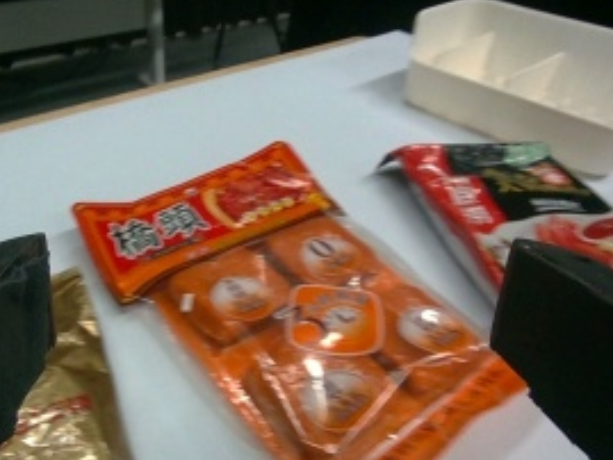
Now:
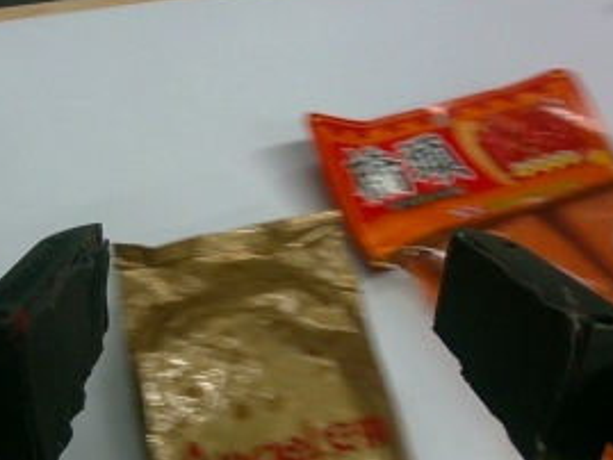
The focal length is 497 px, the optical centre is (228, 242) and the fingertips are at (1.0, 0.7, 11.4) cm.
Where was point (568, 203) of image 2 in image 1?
[275, 234]
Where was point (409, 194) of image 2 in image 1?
[157, 248]
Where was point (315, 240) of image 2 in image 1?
[68, 289]
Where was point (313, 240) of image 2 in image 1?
[67, 289]
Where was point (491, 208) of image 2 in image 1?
[215, 247]
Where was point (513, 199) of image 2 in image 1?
[235, 238]
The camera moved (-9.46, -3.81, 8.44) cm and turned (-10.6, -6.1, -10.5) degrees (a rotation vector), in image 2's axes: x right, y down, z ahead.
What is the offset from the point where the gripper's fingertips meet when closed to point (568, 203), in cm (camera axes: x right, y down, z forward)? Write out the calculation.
In image 1: (275, 234)
Lens distortion: small
Without the rotation = (275, 234) rotated by (10.6, 6.1, 10.5) degrees = (340, 154)
Disparity in x = 340 - 568 = -228 px
Pixels from centre = 340 - 228 = 112 px
Depth = (focal length × move right - pixels from centre × move ahead) / disparity = (497 × (-9.46) - 112 × 8.44) / (-228) = (-4701.62 - 945.28) / (-228) = -5646.9 / (-228) = 24.8 cm
Right of the camera ≈ 17.2 cm
Down from the camera ≈ -1.9 cm
Offset = (right, down, depth) - fingertips = (17.2, -1.9, 24.8) - (1.0, 0.7, 11.4) = (16.2, -2.6, 13.4) cm
If I closed now, would that point be between the fingertips? no
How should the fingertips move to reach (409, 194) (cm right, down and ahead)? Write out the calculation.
In image 1: (157, 248)
Lens distortion: small
Without the rotation = (157, 248) rotated by (10.6, 6.1, 10.5) degrees = (218, 148)
Disparity in x = 218 - 409 = -191 px
Pixels from centre = 218 - 228 = -10 px
Depth = (focal length × move right - pixels from centre × move ahead) / disparity = (497 × (-9.46) - (-10) × 8.44) / (-191) = (-4701.62 - (-84.4)) / (-191) = -4617.22 / (-191) = 24.2 cm
Right of the camera = (x - centre x) × depth / focal length = (409 - 228) × 24.2 / 497 = 8.8 cm
Down from the camera = (y - centre y) × depth / focal length = (194 - 242) × 24.2 / 497 = -2.3 cm
Offset = (right, down, depth) - fingertips = (8.8, -2.3, 24.2) - (1.0, 0.7, 11.4) = (7.8, -3.0, 12.8) cm
If I closed now, would that point be between the fingertips? no
